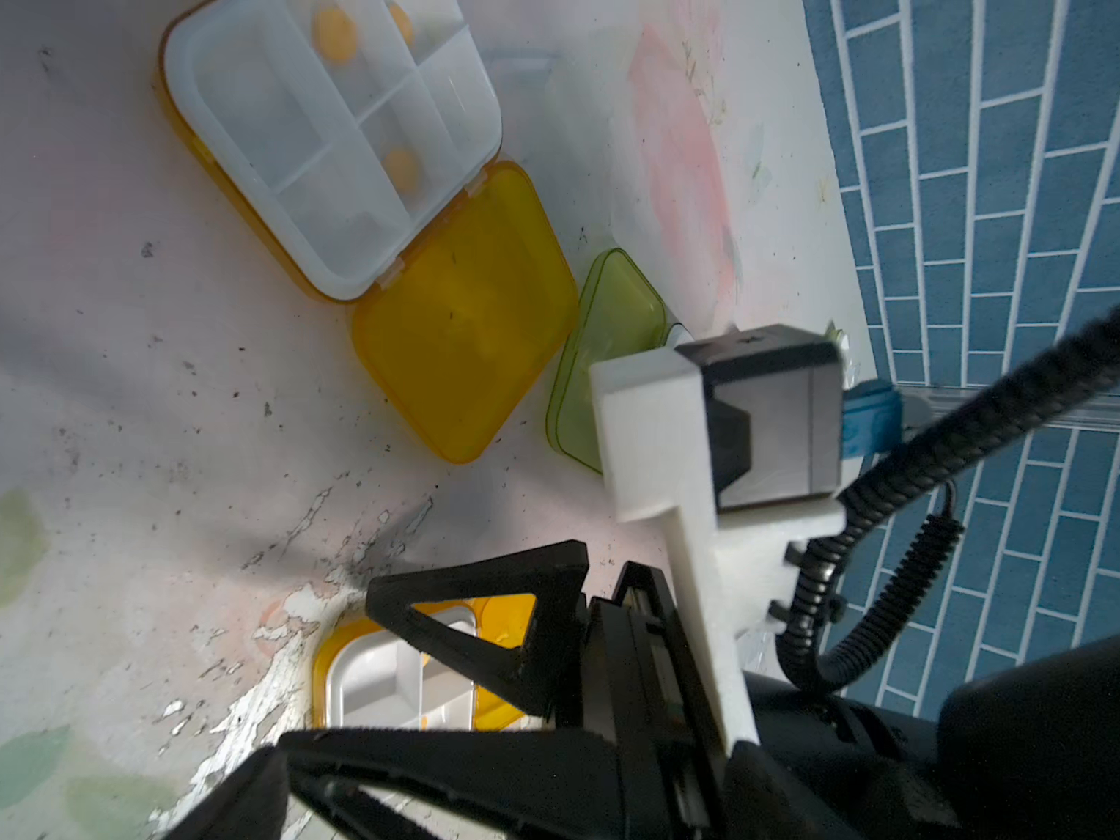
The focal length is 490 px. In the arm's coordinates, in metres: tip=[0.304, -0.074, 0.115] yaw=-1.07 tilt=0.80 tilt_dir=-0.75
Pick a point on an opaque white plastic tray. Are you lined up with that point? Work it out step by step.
Opaque white plastic tray: at (297, 120)
Where the gripper would land if it went straight down: (290, 576)
Gap right in the image ≈ 0.015 m
Gap up in the image ≈ 0.131 m
Image right, in the arm's axes = (cos(yaw), sin(yaw)) = (cos(-1.07), sin(-1.07)) = (0.480, -0.877)
Image up, in the arm's axes = (-sin(yaw), cos(yaw)) = (0.877, 0.480)
Move = gap right * image right + gap up * image up = 0.015 * (0.480, -0.877) + 0.131 * (0.877, 0.480) = (0.122, 0.050) m
Target = tip + move = (0.304, -0.074) + (0.122, 0.050) = (0.426, -0.024) m
Distance to move = sqrt(0.122^2 + 0.050^2) = 0.132 m
Lined up (within 0.02 m)? 0.132 >= 0.02, so no
